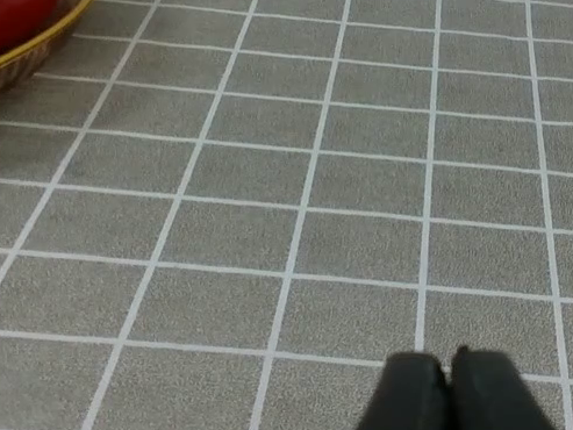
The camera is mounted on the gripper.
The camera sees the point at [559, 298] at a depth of 0.349 metres.
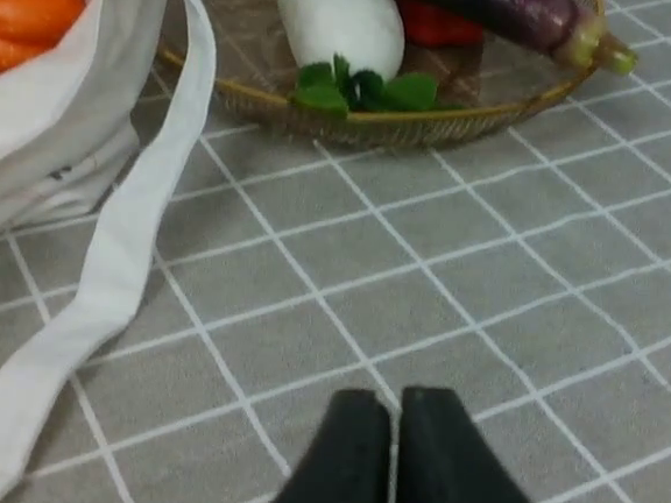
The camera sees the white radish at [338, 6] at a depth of 0.484 metres.
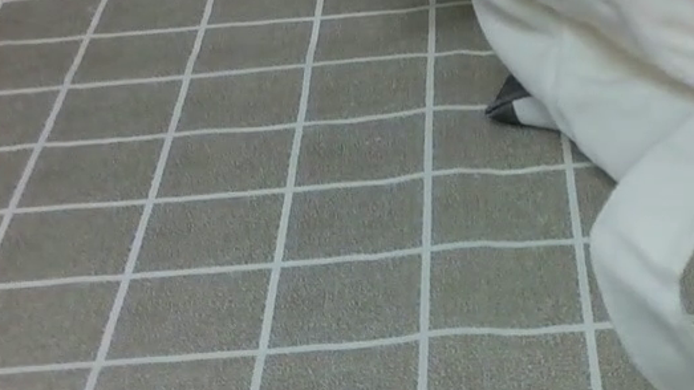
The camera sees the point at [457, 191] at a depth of 0.398 metres.
